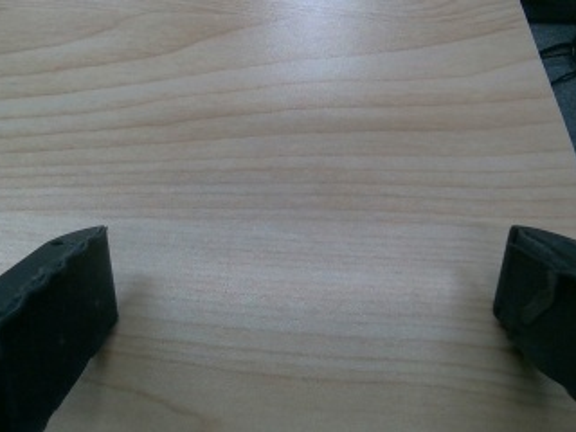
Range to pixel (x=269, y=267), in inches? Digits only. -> 3.8
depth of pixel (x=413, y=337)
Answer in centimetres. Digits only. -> 9.1
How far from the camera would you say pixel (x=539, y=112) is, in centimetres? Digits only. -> 12.1
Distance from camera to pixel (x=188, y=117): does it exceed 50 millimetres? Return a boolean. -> True
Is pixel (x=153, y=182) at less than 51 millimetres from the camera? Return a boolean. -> False
